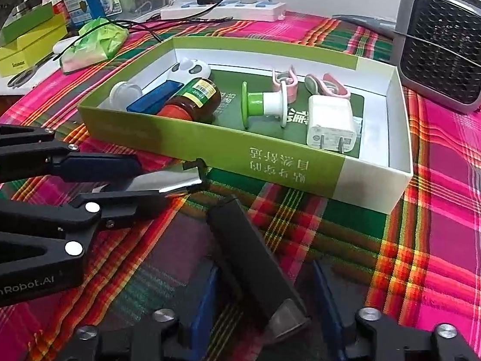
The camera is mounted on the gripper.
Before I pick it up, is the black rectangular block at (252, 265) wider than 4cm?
Nope.
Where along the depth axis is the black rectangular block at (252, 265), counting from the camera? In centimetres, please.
10.6cm.
